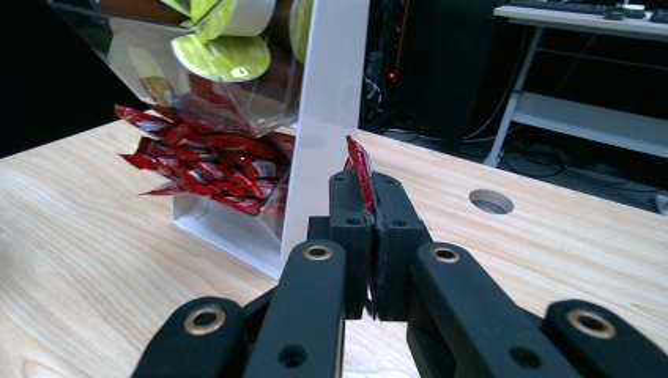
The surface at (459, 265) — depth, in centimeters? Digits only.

6.9

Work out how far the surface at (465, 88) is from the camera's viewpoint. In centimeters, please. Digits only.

150.5

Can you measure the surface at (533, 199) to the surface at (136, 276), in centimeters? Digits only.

42.8

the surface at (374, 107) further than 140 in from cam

no

